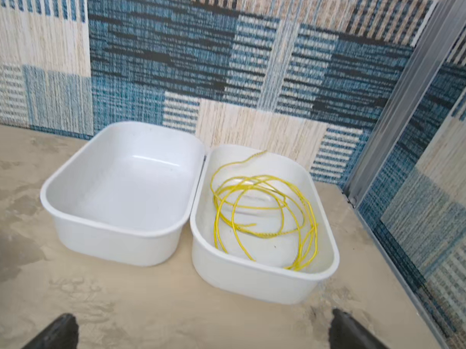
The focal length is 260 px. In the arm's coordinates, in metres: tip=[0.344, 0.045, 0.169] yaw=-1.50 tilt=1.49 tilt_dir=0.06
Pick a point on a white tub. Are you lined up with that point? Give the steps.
White tub: at (119, 195)
Spot straight below the gripper: below the image
Gap right in the image ≈ -0.099 m
Gap up in the image ≈ 0.269 m
Image right, in the arm's axes = (cos(yaw), sin(yaw)) = (cos(-1.50), sin(-1.50)) = (0.071, -0.997)
Image up, in the arm's axes = (-sin(yaw), cos(yaw)) = (0.997, 0.071)
Move = gap right × image right + gap up × image up = -0.099 × (0.071, -0.997) + 0.269 × (0.997, 0.071) = (0.261, 0.118) m
New position = tip + move = (0.344, 0.045) + (0.261, 0.118) = (0.605, 0.163) m
Distance to move = √(0.261² + 0.118²) = 0.286 m
Lined up (within 0.02 m)? 0.286 ≥ 0.02, so no
